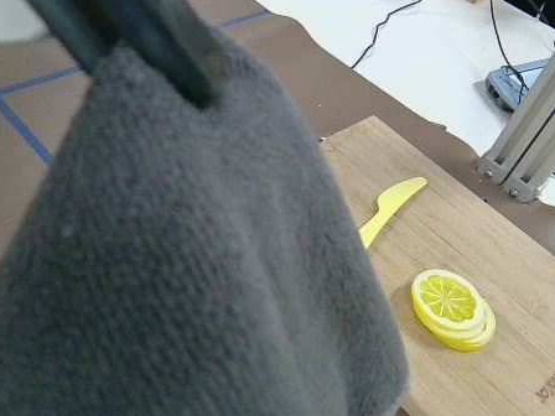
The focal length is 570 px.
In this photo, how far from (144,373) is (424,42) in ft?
3.513

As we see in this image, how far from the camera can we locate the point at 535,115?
57.5 centimetres

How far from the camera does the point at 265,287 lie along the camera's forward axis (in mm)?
103

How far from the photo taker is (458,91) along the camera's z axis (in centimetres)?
97.5

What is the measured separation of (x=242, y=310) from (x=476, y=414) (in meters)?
0.384

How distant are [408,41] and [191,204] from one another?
104.2 cm

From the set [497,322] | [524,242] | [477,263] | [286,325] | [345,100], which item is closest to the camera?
[286,325]

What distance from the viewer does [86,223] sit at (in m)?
0.091

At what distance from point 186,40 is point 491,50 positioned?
1113mm

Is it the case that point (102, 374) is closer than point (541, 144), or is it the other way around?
point (102, 374)

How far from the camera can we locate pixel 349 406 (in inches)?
5.52

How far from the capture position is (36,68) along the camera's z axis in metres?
0.611

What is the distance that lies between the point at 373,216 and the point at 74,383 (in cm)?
46.8

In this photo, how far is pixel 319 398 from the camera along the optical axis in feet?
0.411

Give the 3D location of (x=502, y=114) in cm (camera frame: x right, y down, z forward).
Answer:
(36.4, -15.2, 94.8)

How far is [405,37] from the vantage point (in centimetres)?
106.5

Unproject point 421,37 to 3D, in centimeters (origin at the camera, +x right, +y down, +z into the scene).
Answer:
(26.7, -31.6, 107.7)

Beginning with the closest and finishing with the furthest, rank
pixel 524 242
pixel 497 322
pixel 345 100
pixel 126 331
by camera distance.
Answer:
pixel 126 331, pixel 497 322, pixel 524 242, pixel 345 100

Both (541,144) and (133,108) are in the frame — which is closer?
(133,108)

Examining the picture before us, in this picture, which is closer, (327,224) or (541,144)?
(327,224)

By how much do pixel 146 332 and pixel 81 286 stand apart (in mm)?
13

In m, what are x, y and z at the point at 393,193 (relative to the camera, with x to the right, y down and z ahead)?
(0.113, -0.014, 0.564)

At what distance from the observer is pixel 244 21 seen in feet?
2.529
